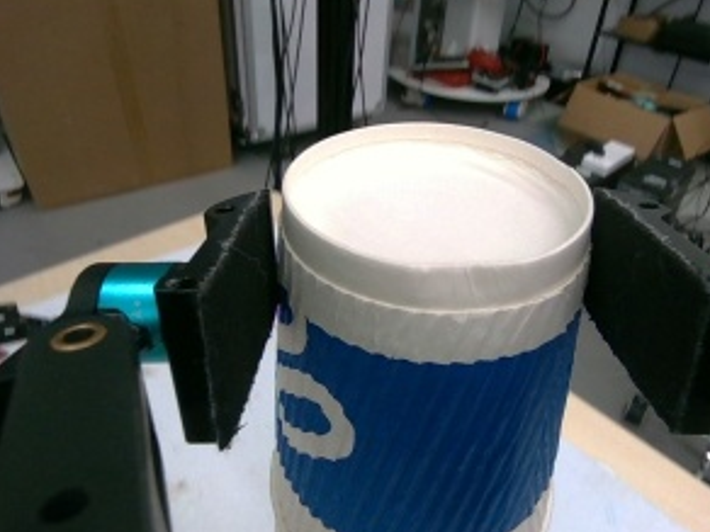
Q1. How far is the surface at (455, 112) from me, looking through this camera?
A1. Measured from the camera, the surface at (455, 112) is 9.7 ft away.

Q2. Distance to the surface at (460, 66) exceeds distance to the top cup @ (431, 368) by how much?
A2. How much farther the surface at (460, 66) is than the top cup @ (431, 368) from the camera: 9.5 ft.

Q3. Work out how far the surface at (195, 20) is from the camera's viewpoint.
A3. In camera coordinates, the surface at (195, 20) has a depth of 6.2 ft.

